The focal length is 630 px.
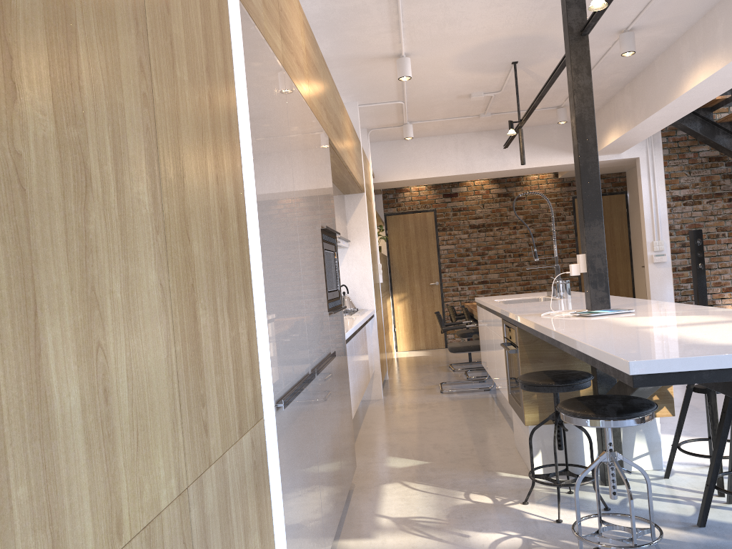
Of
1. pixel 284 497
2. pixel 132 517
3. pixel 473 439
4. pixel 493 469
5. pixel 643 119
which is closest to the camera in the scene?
pixel 132 517

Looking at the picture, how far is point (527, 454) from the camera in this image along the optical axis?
143 inches

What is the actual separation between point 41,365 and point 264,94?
1.46 meters

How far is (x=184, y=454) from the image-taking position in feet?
3.66

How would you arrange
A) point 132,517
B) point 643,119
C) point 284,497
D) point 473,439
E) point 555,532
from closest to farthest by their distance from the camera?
point 132,517
point 284,497
point 555,532
point 473,439
point 643,119

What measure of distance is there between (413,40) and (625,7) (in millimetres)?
1462

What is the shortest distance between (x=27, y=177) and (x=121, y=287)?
25 centimetres

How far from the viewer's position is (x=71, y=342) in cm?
79

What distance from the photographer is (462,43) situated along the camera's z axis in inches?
187

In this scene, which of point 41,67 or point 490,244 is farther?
point 490,244

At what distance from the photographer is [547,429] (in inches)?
137

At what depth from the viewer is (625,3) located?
168 inches

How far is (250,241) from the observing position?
1689mm

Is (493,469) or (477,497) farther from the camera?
(493,469)

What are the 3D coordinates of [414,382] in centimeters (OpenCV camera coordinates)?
(53, 107, 691)

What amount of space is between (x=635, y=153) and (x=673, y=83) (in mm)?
2607

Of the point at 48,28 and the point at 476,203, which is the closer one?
the point at 48,28

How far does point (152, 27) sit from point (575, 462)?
10.3 ft

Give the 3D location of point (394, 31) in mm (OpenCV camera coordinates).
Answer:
(201, -1759, 4404)

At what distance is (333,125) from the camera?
3887 millimetres

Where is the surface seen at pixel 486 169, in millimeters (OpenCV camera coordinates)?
(1496, -1422, 7875)

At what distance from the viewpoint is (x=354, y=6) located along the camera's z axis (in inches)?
156

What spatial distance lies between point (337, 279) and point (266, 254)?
160 centimetres
